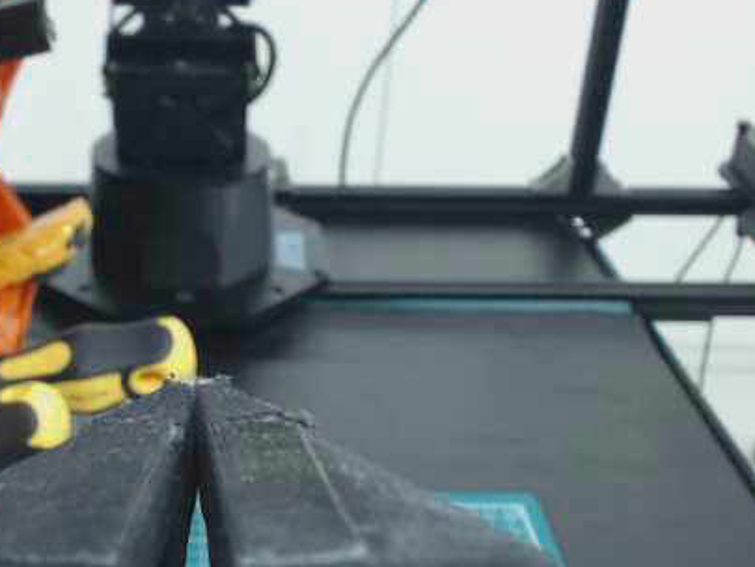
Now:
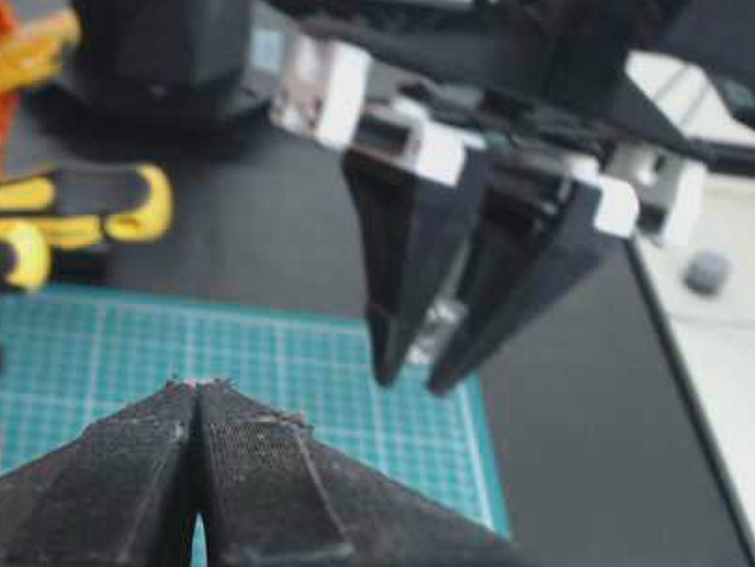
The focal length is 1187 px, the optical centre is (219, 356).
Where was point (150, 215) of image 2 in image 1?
[174, 364]
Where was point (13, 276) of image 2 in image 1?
[34, 439]
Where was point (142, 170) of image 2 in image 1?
[163, 322]
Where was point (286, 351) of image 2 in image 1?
hidden
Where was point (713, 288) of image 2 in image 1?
out of view
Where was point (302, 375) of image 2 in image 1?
hidden
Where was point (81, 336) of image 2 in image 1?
hidden
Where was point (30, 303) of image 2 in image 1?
hidden
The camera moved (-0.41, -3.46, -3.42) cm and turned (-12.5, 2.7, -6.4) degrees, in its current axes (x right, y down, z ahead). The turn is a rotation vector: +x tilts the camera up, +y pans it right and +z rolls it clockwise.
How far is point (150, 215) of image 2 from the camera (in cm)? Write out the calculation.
Same point in image 1: (174, 364)
Lens distortion: small
Without the rotation = (174, 364) rotated by (12.5, -2.7, 6.4) degrees = (130, 93)
Parallax in y = 93 - 215 = -122 px
Pixels from centre = 93 - 356 = -263 px
Depth = (focal length * move down - pixels from centre * move ahead) / parallax = (1187 * (-3.46) - (-263) * (-3.42)) / (-122) = (-4107.02 - 899.46) / (-122) = -5006.48 / (-122) = 41.0 cm
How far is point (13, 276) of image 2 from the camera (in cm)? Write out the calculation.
Same point in image 1: (34, 439)
Lens distortion: small
Without the rotation = (34, 439) rotated by (12.5, -2.7, 6.4) degrees = (-20, 154)
Parallax in y = 154 - 276 = -122 px
Pixels from centre = 154 - 356 = -202 px
Depth = (focal length * move down - pixels from centre * move ahead) / parallax = (1187 * (-3.46) - (-202) * (-3.42)) / (-122) = (-4107.02 - 690.84) / (-122) = -4797.86 / (-122) = 39.3 cm
